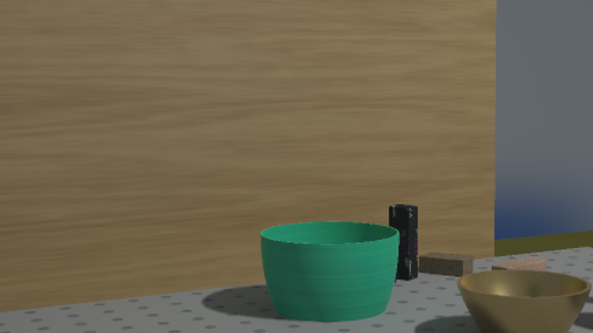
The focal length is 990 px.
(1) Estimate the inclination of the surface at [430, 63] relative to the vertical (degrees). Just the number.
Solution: 0
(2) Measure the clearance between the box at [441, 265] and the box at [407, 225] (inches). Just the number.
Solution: 1.0
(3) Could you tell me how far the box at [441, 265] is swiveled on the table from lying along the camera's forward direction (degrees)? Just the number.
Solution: 57
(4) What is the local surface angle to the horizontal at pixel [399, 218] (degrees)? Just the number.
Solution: 90
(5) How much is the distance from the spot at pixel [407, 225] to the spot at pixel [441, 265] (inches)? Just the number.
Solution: 2.8
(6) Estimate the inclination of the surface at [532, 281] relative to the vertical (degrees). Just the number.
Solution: 21
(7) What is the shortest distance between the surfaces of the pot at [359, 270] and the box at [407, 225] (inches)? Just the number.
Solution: 3.2
